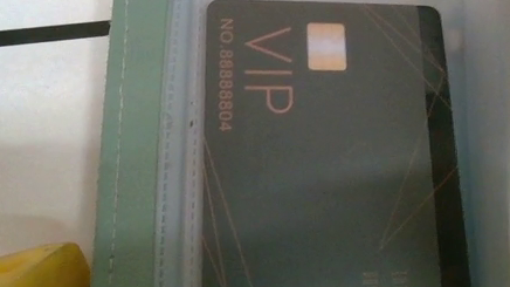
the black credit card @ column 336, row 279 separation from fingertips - 0.6 cm.
